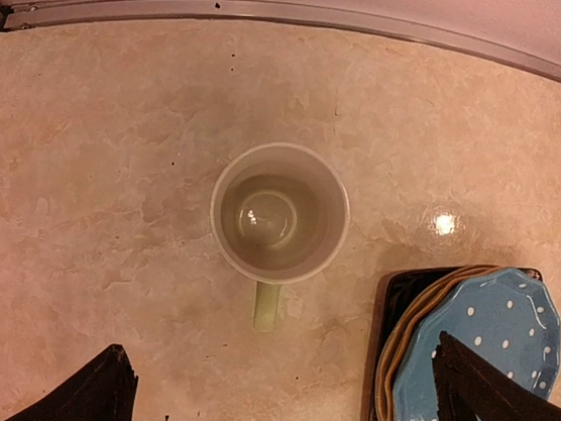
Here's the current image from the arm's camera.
The pale green mug @ (279,212) lies at roughly 11.9 inches from the camera.
Laterally, the blue white-dotted plate @ (501,313) lies away from the gripper tips by 7.8 inches to the right.
Only counting the approach direction, the blue white-dotted plate @ (501,313) is forward of the fingertip plane by 4.7 inches.
